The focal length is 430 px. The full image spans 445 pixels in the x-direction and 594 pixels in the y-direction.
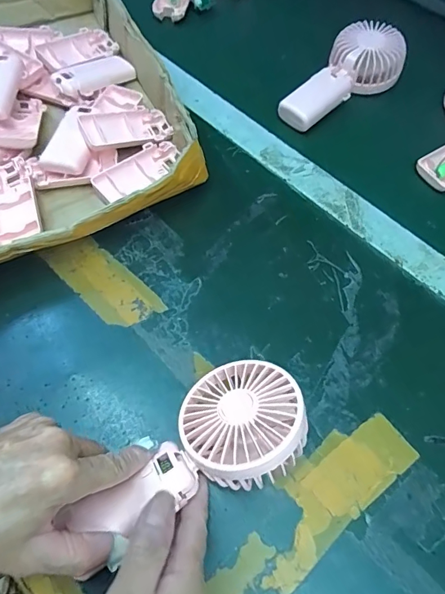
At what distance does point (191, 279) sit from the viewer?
39.9cm

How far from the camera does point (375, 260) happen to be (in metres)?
0.417

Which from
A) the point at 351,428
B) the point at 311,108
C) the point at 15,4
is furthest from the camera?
the point at 15,4

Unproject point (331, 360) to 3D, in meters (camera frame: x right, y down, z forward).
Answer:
(0.094, 0.055, 0.369)

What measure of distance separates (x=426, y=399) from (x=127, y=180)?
0.341 m

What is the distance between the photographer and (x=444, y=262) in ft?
1.352

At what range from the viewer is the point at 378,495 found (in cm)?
32.1

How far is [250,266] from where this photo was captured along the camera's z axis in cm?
41.1

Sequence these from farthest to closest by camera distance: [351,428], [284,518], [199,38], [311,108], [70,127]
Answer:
[199,38], [311,108], [70,127], [351,428], [284,518]

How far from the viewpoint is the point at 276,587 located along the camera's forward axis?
0.291m

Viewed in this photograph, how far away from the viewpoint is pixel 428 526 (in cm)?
31.4

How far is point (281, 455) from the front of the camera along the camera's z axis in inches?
10.47

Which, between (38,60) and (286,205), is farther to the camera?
(38,60)

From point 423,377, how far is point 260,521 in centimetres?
18.0

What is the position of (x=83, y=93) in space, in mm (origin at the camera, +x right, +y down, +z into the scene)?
(-156, -227, 478)

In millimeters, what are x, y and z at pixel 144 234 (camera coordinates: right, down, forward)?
(-77, -61, 421)

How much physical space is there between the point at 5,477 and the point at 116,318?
17.8cm

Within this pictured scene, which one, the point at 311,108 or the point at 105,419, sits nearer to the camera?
the point at 105,419

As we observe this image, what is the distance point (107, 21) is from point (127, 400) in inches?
19.07

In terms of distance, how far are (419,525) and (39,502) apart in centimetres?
26.5

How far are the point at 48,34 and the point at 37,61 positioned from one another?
0.196 ft

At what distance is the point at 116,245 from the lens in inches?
16.30

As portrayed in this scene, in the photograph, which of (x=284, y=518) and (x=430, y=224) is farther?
(x=430, y=224)
